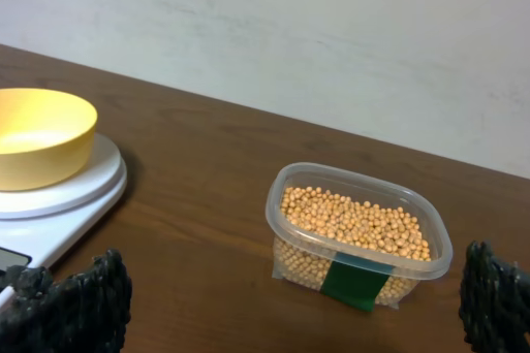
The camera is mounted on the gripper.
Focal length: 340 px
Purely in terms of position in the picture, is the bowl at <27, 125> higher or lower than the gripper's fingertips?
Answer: The bowl at <27, 125> is higher in the picture.
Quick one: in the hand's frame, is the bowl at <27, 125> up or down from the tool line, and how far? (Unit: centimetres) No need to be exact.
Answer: The up/down offset of the bowl at <27, 125> from the tool axis, in the gripper frame, is 3 centimetres down.
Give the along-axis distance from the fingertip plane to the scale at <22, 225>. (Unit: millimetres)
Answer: 151 millimetres in the pointing direction.
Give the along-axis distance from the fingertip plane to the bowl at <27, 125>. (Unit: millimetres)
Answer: 239 millimetres in the pointing direction.
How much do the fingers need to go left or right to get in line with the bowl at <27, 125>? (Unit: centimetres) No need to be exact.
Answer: Probably 26 centimetres left.
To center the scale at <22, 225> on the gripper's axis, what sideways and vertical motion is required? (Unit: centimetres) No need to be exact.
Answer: Move the gripper 22 centimetres left and 9 centimetres down.
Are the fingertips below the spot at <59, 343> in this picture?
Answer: No.
